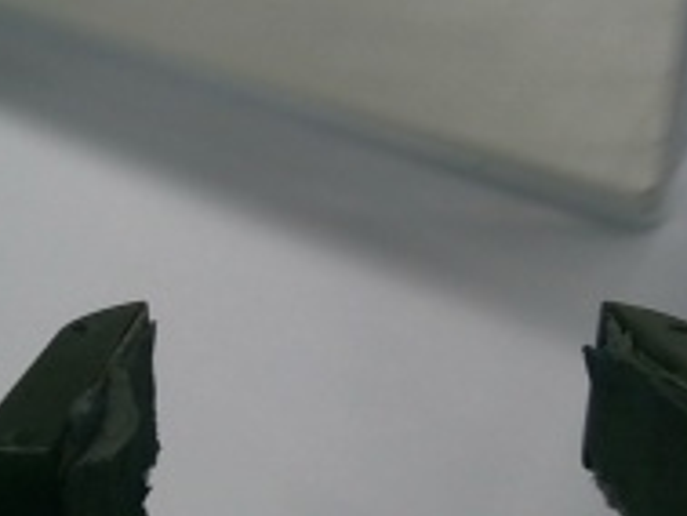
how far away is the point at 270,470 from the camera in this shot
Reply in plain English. The point at 270,470 lies at roughly 22.4 centimetres from the camera.
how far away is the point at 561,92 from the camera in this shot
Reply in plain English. The point at 561,92 lies at roughly 24.3 centimetres from the camera.
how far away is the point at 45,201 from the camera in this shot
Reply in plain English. The point at 45,201 lies at roughly 29.9 centimetres from the camera.
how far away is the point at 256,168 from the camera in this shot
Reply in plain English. The point at 256,168 lies at roughly 27.9 centimetres from the camera.
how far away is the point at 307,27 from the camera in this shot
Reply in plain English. The point at 307,27 lies at roughly 28.5 centimetres from the camera.
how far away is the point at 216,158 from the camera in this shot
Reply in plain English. The point at 216,158 lies at roughly 28.6 centimetres from the camera.
